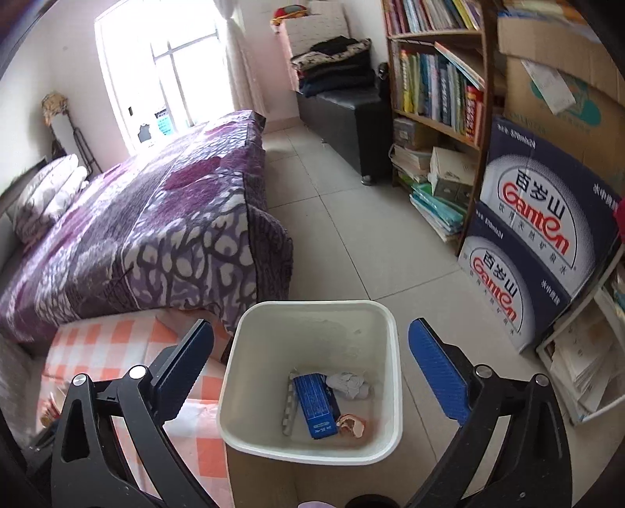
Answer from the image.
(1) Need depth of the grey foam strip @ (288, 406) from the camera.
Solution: Its depth is about 43.9 cm.
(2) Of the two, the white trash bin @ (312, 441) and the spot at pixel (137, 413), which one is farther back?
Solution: the white trash bin @ (312, 441)
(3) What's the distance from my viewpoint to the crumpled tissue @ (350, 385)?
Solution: Approximately 43.4 cm.
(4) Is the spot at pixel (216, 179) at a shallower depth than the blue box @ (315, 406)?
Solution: nope
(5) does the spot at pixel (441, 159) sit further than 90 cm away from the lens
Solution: nope
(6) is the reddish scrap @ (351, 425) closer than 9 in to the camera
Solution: nope
